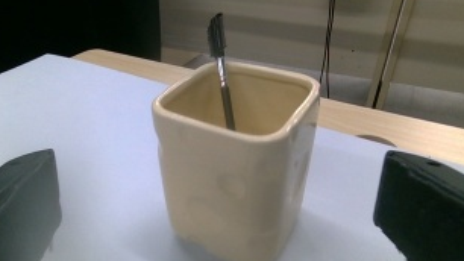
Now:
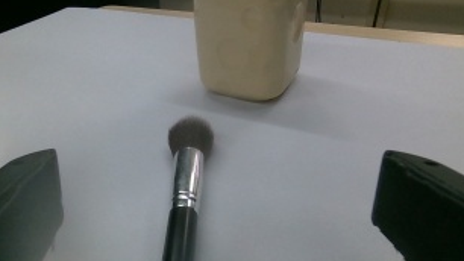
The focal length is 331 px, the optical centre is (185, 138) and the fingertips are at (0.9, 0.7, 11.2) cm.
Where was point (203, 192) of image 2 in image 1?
out of view
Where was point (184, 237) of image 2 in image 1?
out of view
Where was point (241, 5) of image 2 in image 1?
[218, 168]
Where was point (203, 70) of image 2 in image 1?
[172, 217]
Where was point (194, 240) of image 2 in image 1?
out of view
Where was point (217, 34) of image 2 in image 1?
[187, 188]
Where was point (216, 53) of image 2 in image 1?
[186, 207]
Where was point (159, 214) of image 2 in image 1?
out of view
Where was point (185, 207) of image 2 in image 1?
out of view
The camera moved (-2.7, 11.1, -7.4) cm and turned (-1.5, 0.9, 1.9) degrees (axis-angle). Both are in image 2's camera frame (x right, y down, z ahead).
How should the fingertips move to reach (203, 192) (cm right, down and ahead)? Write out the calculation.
Same point in image 1: out of view, so can't triangulate
Estimated depth ~ 21.6 cm
Right of the camera = (x - centre x) * depth / focal length = (203 - 185) * 21.6 / 331 = 1.2 cm
Down from the camera = (y - centre y) * depth / focal length = (192 - 138) * 21.6 / 331 = 3.5 cm
Offset = (right, down, depth) - fingertips = (1.2, 3.5, 21.6) - (0.9, 0.7, 11.2) = (0.3, 2.8, 10.4) cm
Would the fingertips close on that exact spot? no
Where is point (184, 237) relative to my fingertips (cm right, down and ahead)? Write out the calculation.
Same point in image 1: out of view, so can't triangulate
Estimated depth ~ 17.2 cm
Right of the camera = (x - centre x) * depth / focal length = (184 - 185) * 17.2 / 331 = -0.1 cm
Down from the camera = (y - centre y) * depth / focal length = (237 - 138) * 17.2 / 331 = 5.1 cm
Offset = (right, down, depth) - fingertips = (-0.1, 5.1, 17.2) - (0.9, 0.7, 11.2) = (-1.0, 4.4, 6.0) cm
Would the fingertips close on that exact spot? no
